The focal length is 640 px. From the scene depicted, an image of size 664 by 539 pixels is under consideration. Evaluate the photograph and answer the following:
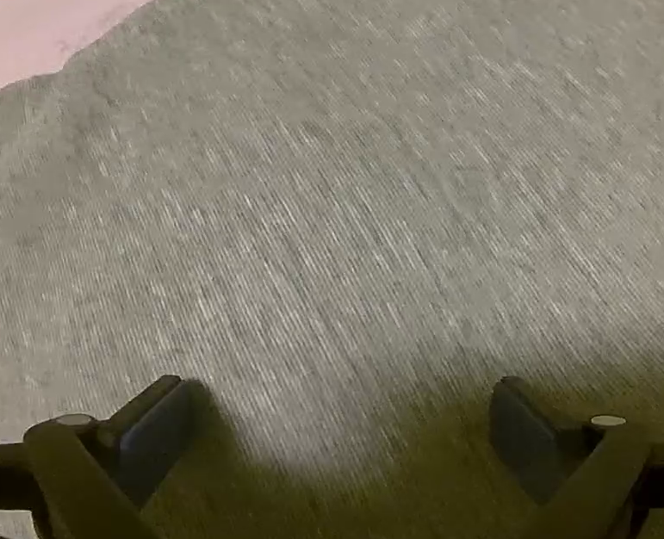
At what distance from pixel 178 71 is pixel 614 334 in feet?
0.554

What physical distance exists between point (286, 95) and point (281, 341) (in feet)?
0.283

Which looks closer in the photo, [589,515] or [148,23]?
[589,515]

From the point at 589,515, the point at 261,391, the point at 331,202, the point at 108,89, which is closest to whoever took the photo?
the point at 589,515

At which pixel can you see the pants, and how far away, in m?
[375,102], 0.195 m

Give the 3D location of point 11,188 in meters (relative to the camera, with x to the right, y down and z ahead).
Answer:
(-0.116, -0.028, 0.210)

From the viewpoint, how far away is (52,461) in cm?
8.0

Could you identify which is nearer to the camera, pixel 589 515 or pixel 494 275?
pixel 589 515

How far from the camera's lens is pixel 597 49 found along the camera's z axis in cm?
19.3

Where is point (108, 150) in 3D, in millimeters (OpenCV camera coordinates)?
(-77, -40, 208)

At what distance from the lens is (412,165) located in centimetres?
18.1

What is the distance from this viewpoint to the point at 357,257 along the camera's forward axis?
0.169 m

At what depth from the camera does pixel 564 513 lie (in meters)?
0.068

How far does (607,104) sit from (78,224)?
0.171 metres

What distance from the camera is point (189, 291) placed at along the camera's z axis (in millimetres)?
172

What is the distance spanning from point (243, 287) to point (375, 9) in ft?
0.380

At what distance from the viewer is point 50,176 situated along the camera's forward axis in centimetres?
20.8

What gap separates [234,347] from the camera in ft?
0.524
